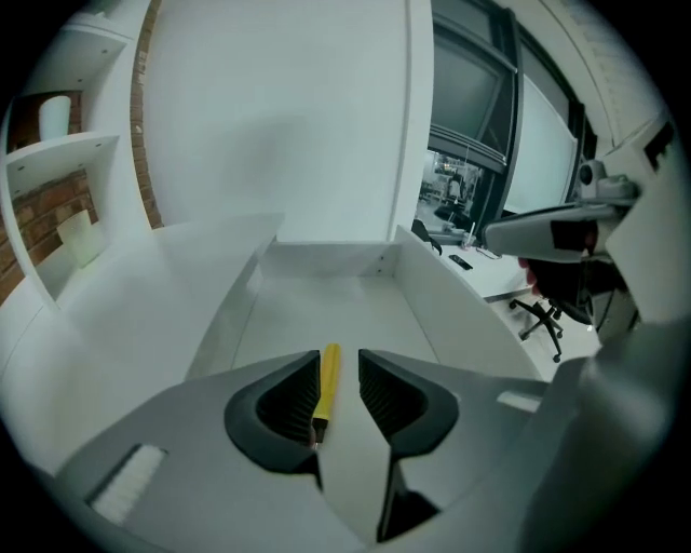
- Which of pixel (x=483, y=320) and pixel (x=270, y=162) is the camera farther from?
- pixel (x=270, y=162)
- Depth to pixel (x=365, y=145), please. Roughly is fine.
- about 49cm
- Depth estimate for pixel (x=313, y=235), please. Roughly is fine.
- about 67cm
- Which of these is closer to the viewer: pixel (x=281, y=265) or pixel (x=445, y=338)?
- pixel (x=445, y=338)
